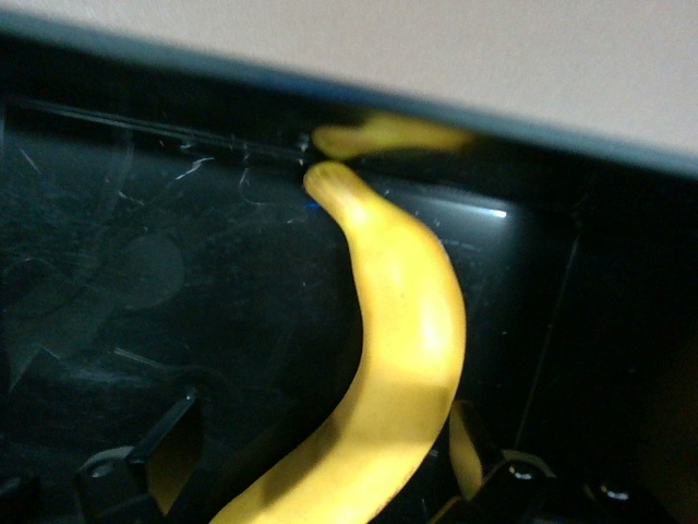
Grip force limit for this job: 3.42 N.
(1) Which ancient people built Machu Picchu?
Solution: The Inca built Machu Picchu.
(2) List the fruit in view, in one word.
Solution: Banana
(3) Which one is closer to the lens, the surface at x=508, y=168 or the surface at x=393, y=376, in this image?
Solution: The surface at x=508, y=168
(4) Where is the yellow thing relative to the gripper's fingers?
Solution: Between them
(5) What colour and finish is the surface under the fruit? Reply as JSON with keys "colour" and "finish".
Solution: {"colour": "black", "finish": "shiny"}
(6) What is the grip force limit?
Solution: The grip force limit is 3.42 N.
